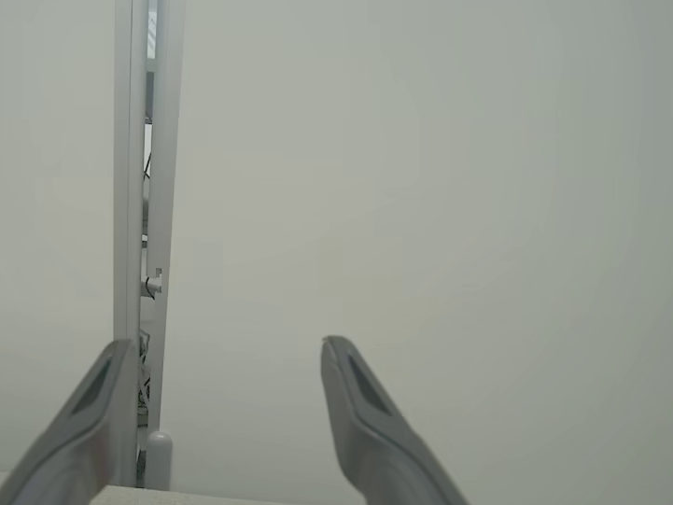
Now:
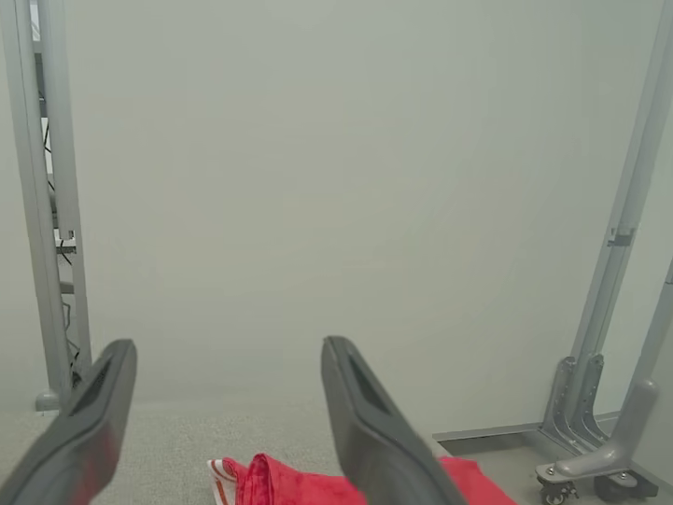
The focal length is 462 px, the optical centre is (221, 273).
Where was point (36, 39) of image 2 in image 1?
[151, 55]
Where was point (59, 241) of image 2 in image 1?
[145, 277]
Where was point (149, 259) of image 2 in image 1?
[239, 305]
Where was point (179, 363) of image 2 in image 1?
[254, 421]
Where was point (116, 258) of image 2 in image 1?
[202, 298]
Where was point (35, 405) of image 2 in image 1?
hidden
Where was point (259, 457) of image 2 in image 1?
out of view
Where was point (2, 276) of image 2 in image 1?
[82, 301]
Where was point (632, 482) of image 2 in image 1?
out of view
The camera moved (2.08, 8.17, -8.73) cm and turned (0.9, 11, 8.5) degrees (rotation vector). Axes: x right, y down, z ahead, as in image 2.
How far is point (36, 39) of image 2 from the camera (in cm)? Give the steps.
Same point in image 1: (151, 55)
Lens distortion: small
With the camera's turn undone = (151, 55) rotated by (-0.9, -11, -8.5) degrees = (24, 72)
Disparity in y = 72 − 39 = 33 px
Pixels from centre = 72 − 273 = -201 px
Depth = (focal length × move down − pixels from centre × move ahead) / disparity = (462 × 8.17 − (-201) × (-8.73)) / 33 = (3774.54 − 1754.73) / 33 = 2019.81 / 33 = 61.2 cm
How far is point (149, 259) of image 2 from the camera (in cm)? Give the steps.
Same point in image 1: (239, 305)
Lens distortion: small
With the camera's turn undone = (239, 305) rotated by (-0.9, -11, -8.5) degrees = (155, 316)
Disparity in y = 316 − 259 = 57 px
Pixels from centre = 316 − 273 = 43 px
Depth = (focal length × move down − pixels from centre × move ahead) / disparity = (462 × 8.17 − 43 × (-8.73)) / 57 = (3774.54 − (-375.39)) / 57 = 4149.93 / 57 = 72.8 cm
